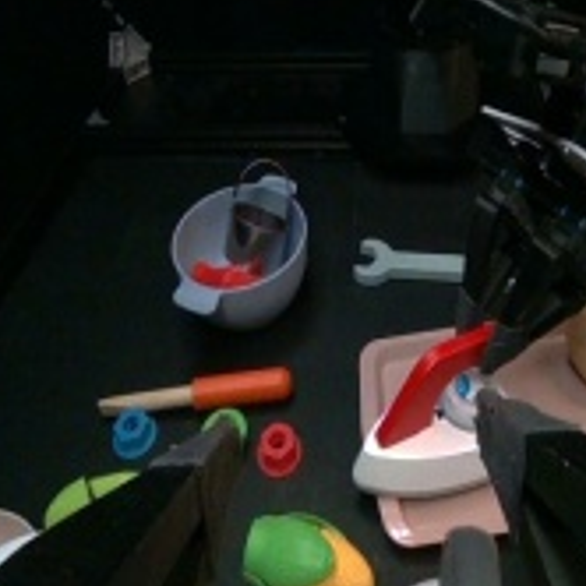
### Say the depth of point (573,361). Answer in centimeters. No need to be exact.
about 43 cm

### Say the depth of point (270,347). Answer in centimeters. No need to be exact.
about 49 cm

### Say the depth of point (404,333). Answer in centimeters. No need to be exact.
about 48 cm

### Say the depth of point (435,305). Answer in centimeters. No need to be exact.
about 50 cm

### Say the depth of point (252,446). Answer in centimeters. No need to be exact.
about 43 cm

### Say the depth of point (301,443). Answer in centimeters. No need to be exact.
about 43 cm

